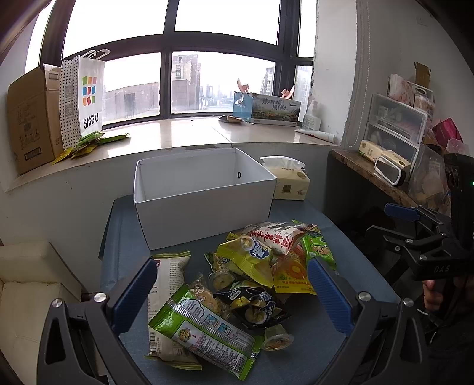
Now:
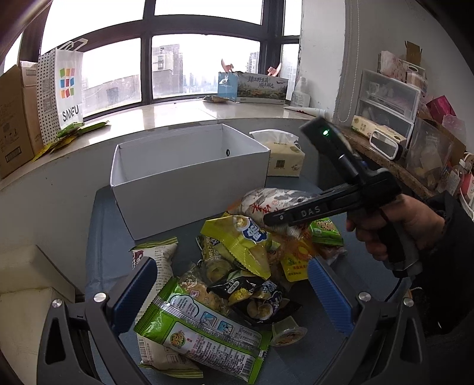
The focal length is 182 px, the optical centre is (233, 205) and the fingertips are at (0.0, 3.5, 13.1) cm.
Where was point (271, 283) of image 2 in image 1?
[267, 294]
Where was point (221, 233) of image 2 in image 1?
[231, 253]
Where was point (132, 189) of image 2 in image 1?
[154, 207]
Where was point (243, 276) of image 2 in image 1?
[244, 287]
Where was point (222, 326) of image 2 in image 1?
[222, 328]
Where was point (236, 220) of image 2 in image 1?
[243, 242]
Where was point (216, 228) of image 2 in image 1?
[228, 250]
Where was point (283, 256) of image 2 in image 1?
[276, 272]
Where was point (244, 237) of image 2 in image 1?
[250, 255]
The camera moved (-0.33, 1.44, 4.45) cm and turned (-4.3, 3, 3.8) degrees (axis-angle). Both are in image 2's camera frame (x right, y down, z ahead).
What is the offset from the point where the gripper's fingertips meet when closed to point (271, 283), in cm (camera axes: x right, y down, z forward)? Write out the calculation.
Same point in image 1: (267, 294)
Lens distortion: significant, but it mostly cancels in the depth
Corrected for the turn = (267, 294) rotated by (4.3, -3, -3.8) degrees = (261, 275)
Disparity in x = 261 - 271 = -10 px
Pixels from centre = 261 - 233 = 28 px
Depth = (focal length * move right - pixels from centre * move ahead) / disparity = (182 * (-0.33) - 28 * 4.45) / (-10) = (-60.06 - 124.6) / (-10) = -184.66 / (-10) = 18.5 cm
Right of the camera: about 4.1 cm
Down from the camera: about 8.7 cm
Offset = (right, down, depth) - fingertips = (4.1, 8.7, 18.5) - (0.0, 3.5, 13.1) = (4.1, 5.2, 5.4) cm
Would the fingertips close on that exact spot? no
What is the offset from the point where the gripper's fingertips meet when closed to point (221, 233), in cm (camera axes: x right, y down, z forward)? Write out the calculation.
Same point in image 1: (231, 253)
Lens distortion: small
Corrected for the turn = (231, 253) rotated by (4.3, -3, -3.8) degrees = (224, 239)
Disparity in y = 239 - 233 = 6 px, too small to triangulate
Estimated depth: about 21.1 cm
Right of the camera = (x - centre x) * depth / focal length = (221 - 233) * 21.1 / 182 = -1.4 cm
Down from the camera = (y - centre y) * depth / focal length = (233 - 205) * 21.1 / 182 = 3.2 cm
Offset = (right, down, depth) - fingertips = (-1.4, 3.2, 21.1) - (0.0, 3.5, 13.1) = (-1.4, -0.3, 8.0) cm
Would the fingertips close on that exact spot? no
